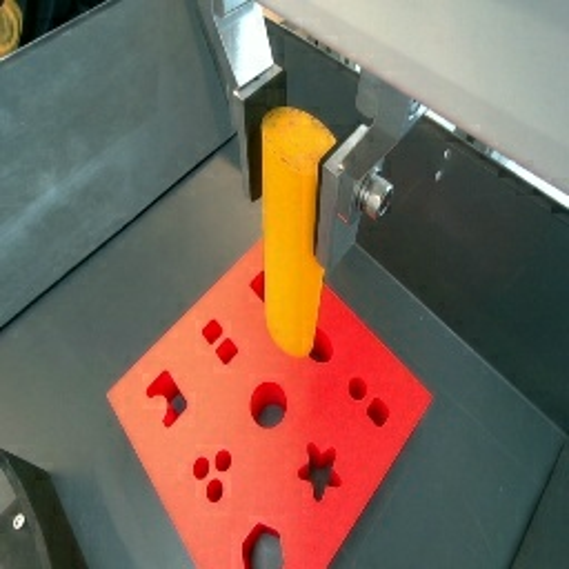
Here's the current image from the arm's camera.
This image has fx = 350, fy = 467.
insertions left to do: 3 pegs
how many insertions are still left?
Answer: there are 3 pegs left to insert.
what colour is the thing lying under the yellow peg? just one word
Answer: red
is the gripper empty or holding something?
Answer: holding something
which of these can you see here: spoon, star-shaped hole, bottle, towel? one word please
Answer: hole
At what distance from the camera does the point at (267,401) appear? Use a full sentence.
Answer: In camera coordinates, the point at (267,401) has a depth of 36.9 cm.
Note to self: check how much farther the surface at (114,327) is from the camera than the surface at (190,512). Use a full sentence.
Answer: Relative to the camera, the surface at (114,327) is deeper than the surface at (190,512) by 14.0 cm.
